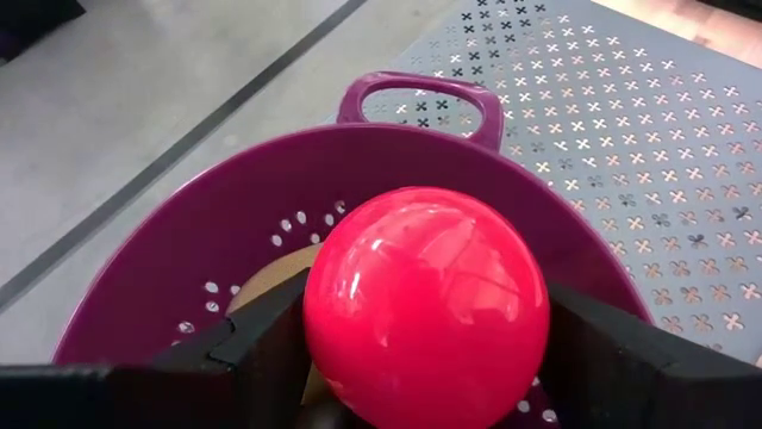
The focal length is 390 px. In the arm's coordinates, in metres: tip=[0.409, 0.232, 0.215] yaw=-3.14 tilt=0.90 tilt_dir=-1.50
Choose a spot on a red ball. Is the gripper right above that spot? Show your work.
Red ball: at (423, 298)
Spot straight below the gripper: (420, 285)
Gap right in the picture ≈ 0.001 m
Gap up in the picture ≈ -0.017 m
Picture right, in the arm's axes = (cos(yaw), sin(yaw)) = (cos(-3.14), sin(-3.14)) = (-1.000, -0.002)
Picture up, in the arm's axes = (-sin(yaw), cos(yaw)) = (0.002, -1.000)
Move = gap right · picture right + gap up · picture up = 0.001 · (-1.000, -0.002) + (-0.017) · (0.002, -1.000) = (-0.001, 0.017) m
Goal = tip + move = (0.409, 0.232) + (-0.001, 0.017) = (0.408, 0.249) m
Distance to move = √((-0.001)² + 0.017²) = 0.017 m
Lined up (within 0.02 m)? 0.017 < 0.02, so yes
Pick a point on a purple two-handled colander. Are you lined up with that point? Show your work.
Purple two-handled colander: at (180, 262)
Spot straight below the gripper: (420, 285)
Gap right in the picture ≈ -0.077 m
Gap up in the picture ≈ 0.012 m
Picture right, in the arm's axes = (cos(yaw), sin(yaw)) = (cos(-3.14), sin(-3.14)) = (-1.000, -0.002)
Picture up, in the arm's axes = (-sin(yaw), cos(yaw)) = (0.002, -1.000)
Move = gap right · picture right + gap up · picture up = -0.077 · (-1.000, -0.002) + 0.012 · (0.002, -1.000) = (0.077, -0.012) m
Goal = tip + move = (0.409, 0.232) + (0.077, -0.012) = (0.486, 0.220) m
Distance to move = √(0.077² + (-0.012)²) = 0.078 m
Lined up (within 0.02 m)? 0.078 ≥ 0.02, so no
